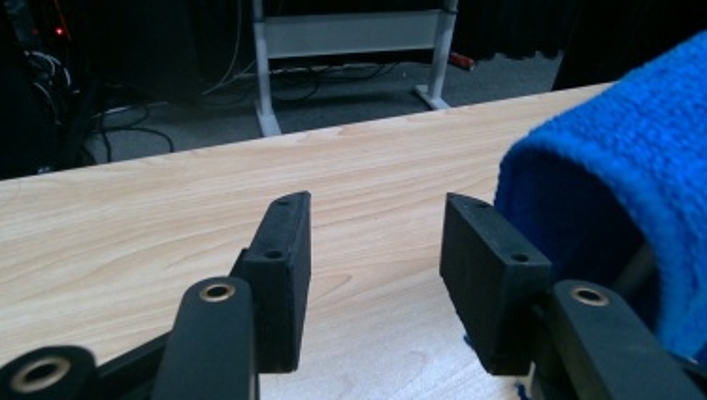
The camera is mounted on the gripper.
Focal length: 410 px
Relative to the camera, point x=138, y=134 sits at a depth of 148.7 cm.
In this image, the depth of point x=310, y=306 is roughly 23.2 cm.
The camera's distance to point x=532, y=346 comes out to 7.7 cm.
The distance of point x=568, y=50 from point x=138, y=134 is about 151.6 cm.
Along the camera's viewing axis, point x=225, y=170 is 32.2 cm out.
